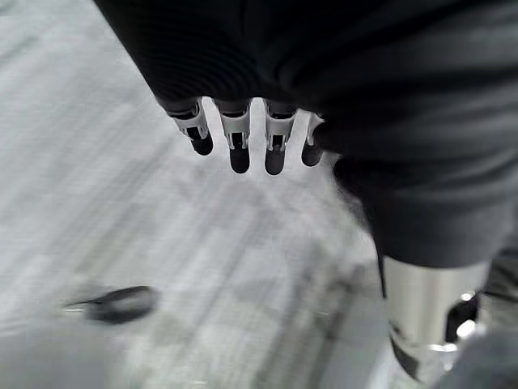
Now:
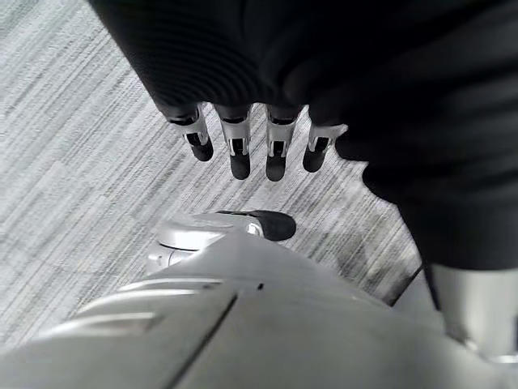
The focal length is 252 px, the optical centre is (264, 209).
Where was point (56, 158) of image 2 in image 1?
out of view
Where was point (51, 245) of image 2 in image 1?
out of view
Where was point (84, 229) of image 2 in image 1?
[26, 295]
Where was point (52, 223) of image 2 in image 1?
out of view
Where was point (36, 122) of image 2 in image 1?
out of view
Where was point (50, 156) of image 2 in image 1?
out of view
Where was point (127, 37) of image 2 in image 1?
on the gripper
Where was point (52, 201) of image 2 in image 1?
out of view
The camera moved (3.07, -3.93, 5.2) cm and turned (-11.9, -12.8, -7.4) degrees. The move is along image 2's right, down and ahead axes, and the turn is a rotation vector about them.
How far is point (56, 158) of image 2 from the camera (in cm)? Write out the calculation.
In image 1: out of view, so can't triangulate
Depth by eye ≈ 50.0 cm
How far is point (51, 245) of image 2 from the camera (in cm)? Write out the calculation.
In image 1: out of view, so can't triangulate
Depth by eye ≈ 50.1 cm
